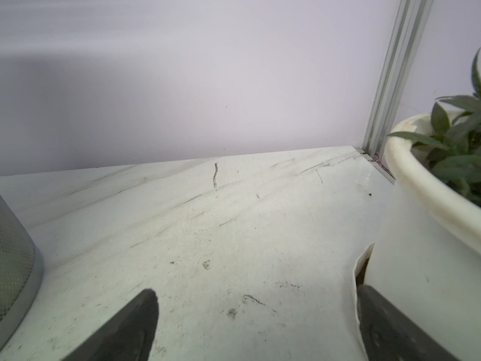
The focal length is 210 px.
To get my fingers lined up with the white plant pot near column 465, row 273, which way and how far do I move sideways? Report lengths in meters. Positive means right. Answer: +0.087
